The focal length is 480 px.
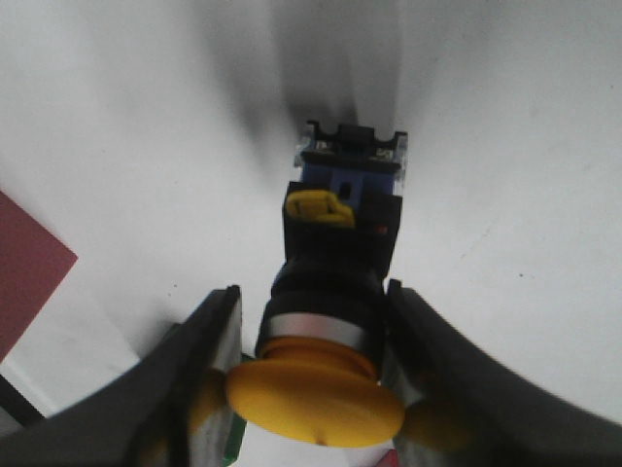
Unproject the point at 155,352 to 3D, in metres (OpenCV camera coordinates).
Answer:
(-0.028, 0.026, 0.088)

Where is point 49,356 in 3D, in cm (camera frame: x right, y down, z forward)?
(-14.9, 8.2, 27.3)

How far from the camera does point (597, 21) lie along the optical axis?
0.121 meters

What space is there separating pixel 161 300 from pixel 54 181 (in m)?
0.071

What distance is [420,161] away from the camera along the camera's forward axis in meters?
0.155

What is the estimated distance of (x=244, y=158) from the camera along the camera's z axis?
0.542ft

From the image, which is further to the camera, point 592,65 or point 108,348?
point 108,348

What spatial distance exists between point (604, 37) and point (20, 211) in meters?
0.213

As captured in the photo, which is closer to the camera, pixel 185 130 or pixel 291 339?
pixel 291 339

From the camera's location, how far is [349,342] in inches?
3.82

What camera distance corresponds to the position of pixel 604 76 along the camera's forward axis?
0.423ft

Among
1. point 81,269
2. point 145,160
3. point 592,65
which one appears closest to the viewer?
point 592,65

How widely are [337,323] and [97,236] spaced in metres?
0.142

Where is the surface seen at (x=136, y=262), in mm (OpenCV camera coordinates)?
(-77, 22, 210)

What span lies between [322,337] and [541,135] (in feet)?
0.308

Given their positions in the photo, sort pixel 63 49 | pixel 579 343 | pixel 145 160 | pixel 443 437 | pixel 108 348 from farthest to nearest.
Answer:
pixel 108 348 > pixel 579 343 > pixel 145 160 > pixel 63 49 > pixel 443 437

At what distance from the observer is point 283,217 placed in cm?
11.9

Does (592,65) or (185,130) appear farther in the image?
(185,130)

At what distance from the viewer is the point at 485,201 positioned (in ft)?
0.528

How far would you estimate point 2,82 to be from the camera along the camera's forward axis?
0.529ft

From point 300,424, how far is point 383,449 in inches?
8.53

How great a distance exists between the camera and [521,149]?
0.147 m
